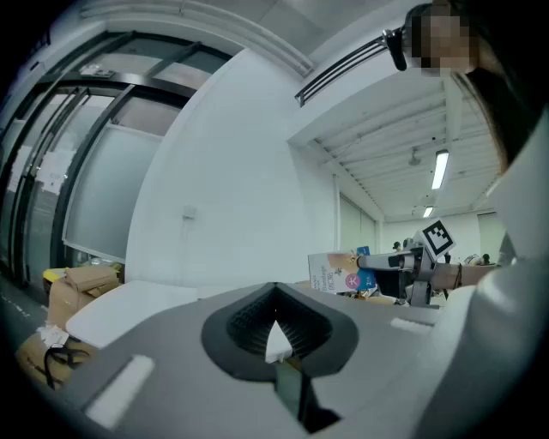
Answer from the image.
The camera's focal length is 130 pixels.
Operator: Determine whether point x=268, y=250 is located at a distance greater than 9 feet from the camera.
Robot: No.
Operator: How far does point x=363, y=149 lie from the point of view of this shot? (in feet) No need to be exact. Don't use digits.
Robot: Six feet.
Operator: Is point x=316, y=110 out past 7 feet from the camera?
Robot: No.
